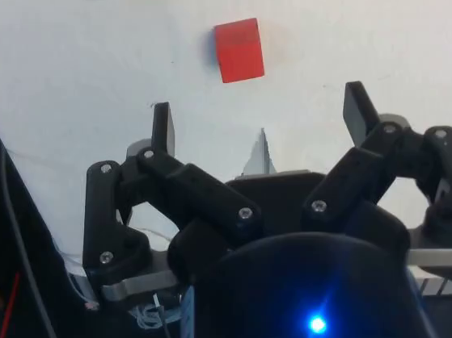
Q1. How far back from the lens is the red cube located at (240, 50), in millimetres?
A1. 539 millimetres

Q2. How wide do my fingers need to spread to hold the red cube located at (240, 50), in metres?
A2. 0.047 metres

